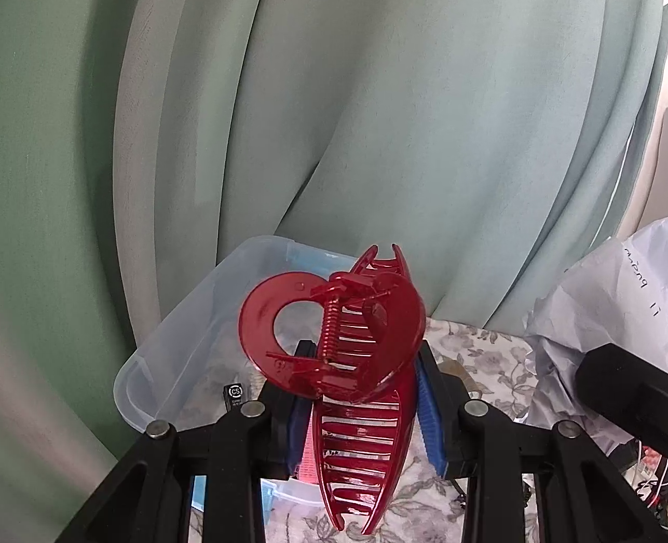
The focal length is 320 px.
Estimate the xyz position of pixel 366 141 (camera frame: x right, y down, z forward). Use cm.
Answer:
(3.9, -16.3, 37.8)

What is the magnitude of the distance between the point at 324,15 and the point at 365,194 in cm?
25.2

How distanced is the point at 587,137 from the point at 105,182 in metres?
0.630

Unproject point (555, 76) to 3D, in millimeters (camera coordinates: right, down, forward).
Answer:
(282, -257, 283)

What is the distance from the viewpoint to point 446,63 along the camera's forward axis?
1.011 ft

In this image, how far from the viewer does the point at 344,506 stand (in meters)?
0.101

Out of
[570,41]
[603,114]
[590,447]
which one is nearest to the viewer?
[590,447]

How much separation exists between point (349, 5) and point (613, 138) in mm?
405

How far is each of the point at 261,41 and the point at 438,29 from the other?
21.0cm

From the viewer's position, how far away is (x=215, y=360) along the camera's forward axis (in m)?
0.439

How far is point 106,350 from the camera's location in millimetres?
351

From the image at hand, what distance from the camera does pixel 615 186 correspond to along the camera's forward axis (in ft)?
1.119

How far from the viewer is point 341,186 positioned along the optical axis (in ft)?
1.406

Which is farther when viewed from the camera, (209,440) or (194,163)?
(194,163)

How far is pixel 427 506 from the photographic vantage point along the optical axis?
0.289 meters

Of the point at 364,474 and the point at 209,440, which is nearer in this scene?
the point at 209,440

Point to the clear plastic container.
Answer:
(174,351)

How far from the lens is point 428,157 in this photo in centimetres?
38.8
